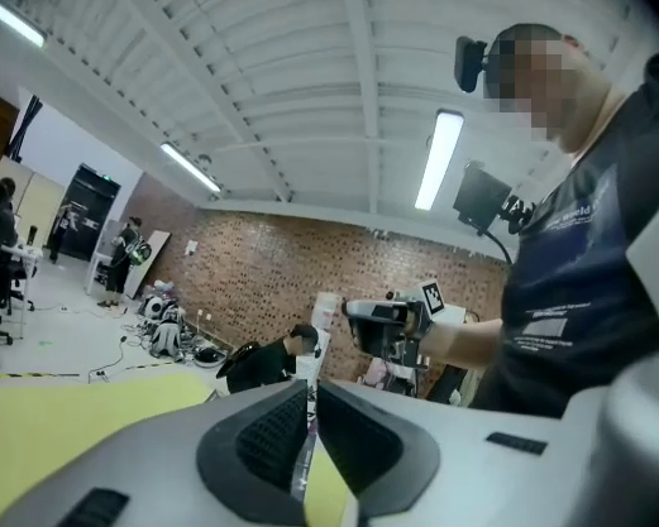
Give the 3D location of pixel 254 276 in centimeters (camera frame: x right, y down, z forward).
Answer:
(-121.8, 19.6, 298.3)

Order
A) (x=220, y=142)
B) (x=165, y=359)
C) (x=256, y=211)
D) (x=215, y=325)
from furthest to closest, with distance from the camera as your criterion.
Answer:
(x=256, y=211) → (x=215, y=325) → (x=220, y=142) → (x=165, y=359)

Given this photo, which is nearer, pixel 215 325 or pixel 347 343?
pixel 347 343

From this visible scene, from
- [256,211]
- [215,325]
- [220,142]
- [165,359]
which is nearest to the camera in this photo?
[165,359]

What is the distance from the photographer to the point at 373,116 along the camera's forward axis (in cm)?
146.1

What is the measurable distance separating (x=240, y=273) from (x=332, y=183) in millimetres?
2082

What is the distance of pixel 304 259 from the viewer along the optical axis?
2908 millimetres

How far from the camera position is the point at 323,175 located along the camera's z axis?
8.871ft

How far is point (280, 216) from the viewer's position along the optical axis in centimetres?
324.9

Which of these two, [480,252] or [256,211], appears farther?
[256,211]

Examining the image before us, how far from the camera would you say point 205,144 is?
239.0 centimetres

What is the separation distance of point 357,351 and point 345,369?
28.8cm

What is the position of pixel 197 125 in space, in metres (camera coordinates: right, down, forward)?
(-1.746, -1.965, 2.023)

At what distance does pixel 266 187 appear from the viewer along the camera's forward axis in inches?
132.35

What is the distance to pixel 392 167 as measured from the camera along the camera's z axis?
2231mm

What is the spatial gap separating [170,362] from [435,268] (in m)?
3.51

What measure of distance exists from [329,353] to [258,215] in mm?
2659

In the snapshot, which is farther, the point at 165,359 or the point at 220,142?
the point at 220,142

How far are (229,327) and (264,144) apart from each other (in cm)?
277.1

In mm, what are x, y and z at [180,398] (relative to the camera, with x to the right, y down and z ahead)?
(-434, 391, 382)

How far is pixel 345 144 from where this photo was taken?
6.845 feet

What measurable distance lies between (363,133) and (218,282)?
3164 millimetres

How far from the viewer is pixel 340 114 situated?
1.70 meters
